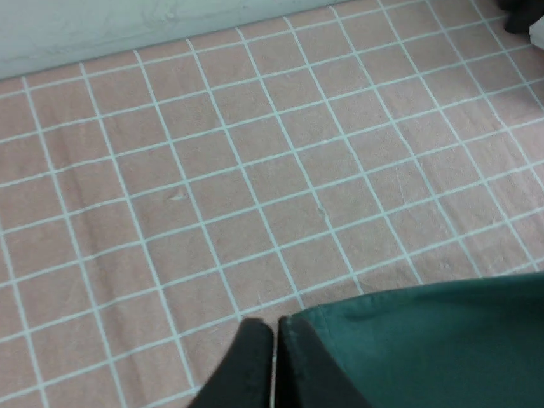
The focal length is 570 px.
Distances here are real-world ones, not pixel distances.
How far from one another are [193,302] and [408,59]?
313 mm

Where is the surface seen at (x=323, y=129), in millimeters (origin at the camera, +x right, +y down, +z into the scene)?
(46, -66, 510)

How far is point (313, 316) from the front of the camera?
42.0cm

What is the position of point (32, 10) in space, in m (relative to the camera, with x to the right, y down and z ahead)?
(-0.191, -0.154, 0.460)

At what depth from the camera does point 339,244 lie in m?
0.461

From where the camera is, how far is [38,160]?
1.536 feet

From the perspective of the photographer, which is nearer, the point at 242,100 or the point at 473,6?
the point at 242,100

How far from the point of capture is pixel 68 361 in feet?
1.316

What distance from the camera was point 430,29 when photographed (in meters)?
0.579

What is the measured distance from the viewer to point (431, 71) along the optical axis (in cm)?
55.4

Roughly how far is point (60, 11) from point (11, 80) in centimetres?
7.9

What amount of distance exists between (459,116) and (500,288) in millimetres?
172

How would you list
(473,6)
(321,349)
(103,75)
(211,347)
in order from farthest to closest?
(473,6) → (103,75) → (211,347) → (321,349)

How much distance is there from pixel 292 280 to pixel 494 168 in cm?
21.2

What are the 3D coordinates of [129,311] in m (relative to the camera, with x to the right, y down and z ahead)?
(-0.105, 0.079, 0.420)

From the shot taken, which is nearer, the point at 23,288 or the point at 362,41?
the point at 23,288

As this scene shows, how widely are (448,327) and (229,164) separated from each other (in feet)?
0.710

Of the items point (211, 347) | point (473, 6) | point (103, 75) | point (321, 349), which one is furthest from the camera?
point (473, 6)

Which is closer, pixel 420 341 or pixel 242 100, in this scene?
pixel 420 341

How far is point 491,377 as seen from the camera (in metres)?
0.411

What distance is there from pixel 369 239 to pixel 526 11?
288 mm

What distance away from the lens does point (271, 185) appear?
1.573 feet

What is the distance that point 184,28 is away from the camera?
53.6cm
